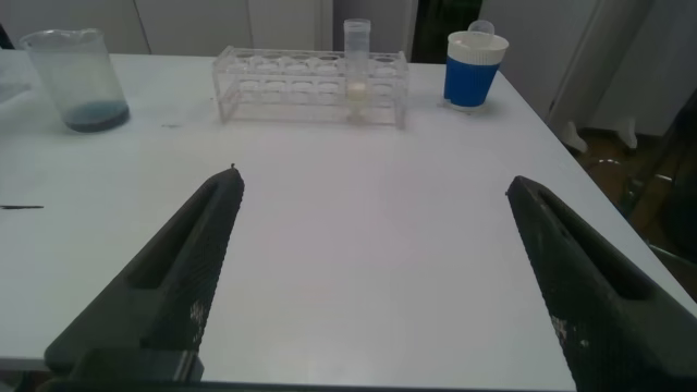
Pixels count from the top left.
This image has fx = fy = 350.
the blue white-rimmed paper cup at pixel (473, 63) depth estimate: 45.4cm
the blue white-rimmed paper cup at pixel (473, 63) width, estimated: 6.2cm
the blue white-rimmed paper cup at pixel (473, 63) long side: 10.0cm
